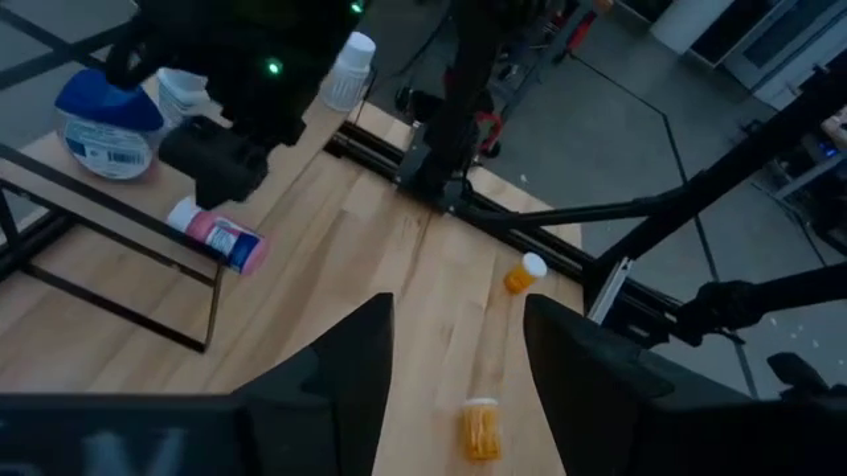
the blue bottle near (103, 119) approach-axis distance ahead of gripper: 24 cm.
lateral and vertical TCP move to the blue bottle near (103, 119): Left 26 cm, up 3 cm.
